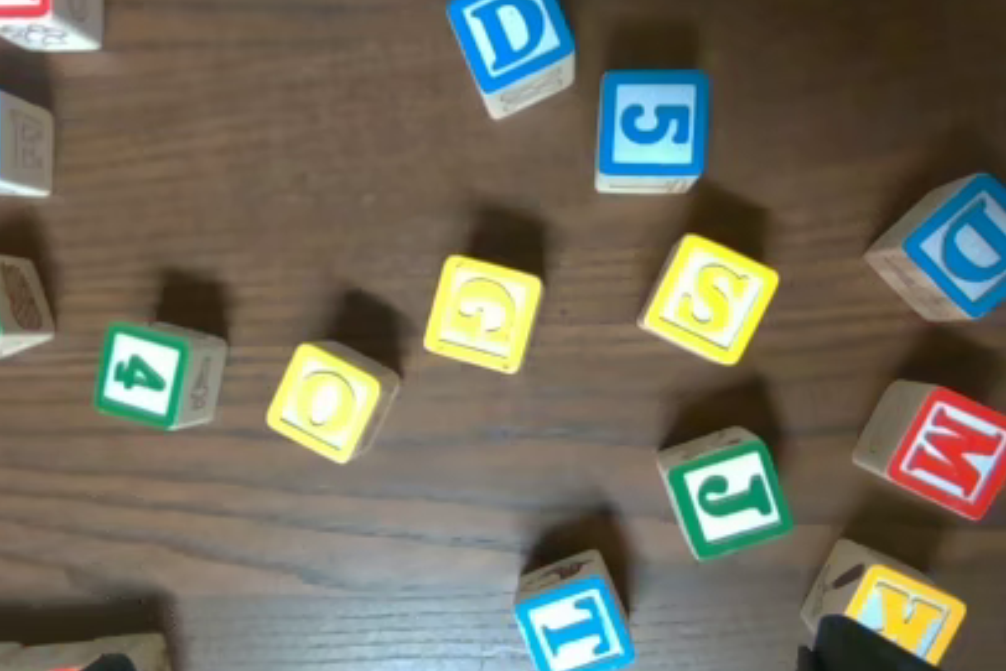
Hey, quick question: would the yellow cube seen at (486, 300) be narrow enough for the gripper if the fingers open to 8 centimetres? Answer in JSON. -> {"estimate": true}
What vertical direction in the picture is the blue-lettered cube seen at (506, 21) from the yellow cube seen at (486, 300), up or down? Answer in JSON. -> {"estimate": "up"}
